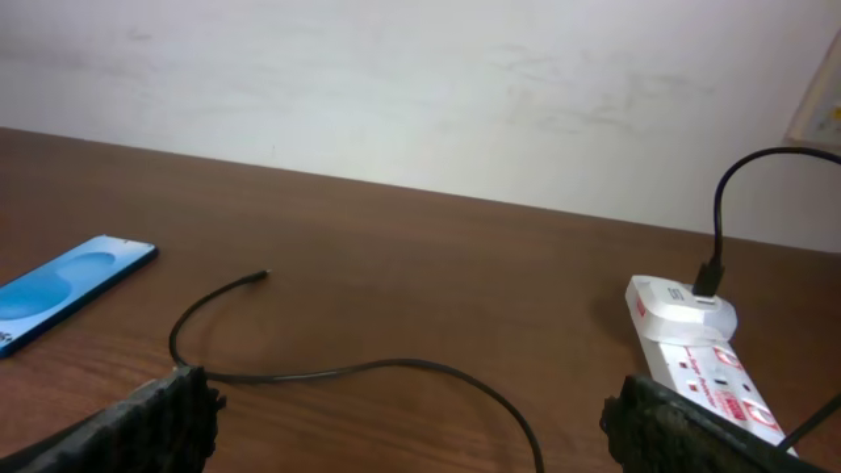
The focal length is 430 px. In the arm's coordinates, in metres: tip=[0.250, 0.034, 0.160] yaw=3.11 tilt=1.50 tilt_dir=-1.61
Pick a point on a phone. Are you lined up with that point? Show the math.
Phone: at (57, 288)
Going straight down, the gripper lands: below the picture
Gap right in the picture ≈ -0.301 m
Gap up in the picture ≈ 0.231 m
Picture right, in the arm's axes = (cos(yaw), sin(yaw)) = (cos(3.11), sin(3.11)) = (-1.000, 0.032)
Picture up, in the arm's axes = (-sin(yaw), cos(yaw)) = (-0.032, -1.000)
Move = gap right × picture right + gap up × picture up = -0.301 × (-1.000, 0.032) + 0.231 × (-0.032, -1.000) = (0.294, -0.241) m
New position = tip + move = (0.250, 0.034) + (0.294, -0.241) = (0.544, -0.207) m
Distance to move = √(0.294² + (-0.241)²) = 0.380 m
Lined up (within 0.02 m)? 0.380 ≥ 0.02, so no
